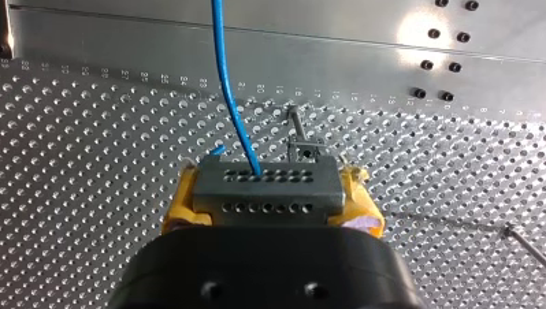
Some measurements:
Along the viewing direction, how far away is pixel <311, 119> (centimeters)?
45.2
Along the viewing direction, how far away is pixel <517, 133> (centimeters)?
46.2
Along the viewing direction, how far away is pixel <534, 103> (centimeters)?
45.0
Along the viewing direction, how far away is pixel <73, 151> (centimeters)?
46.0
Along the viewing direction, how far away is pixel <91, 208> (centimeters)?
48.4
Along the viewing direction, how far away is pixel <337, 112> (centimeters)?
45.0
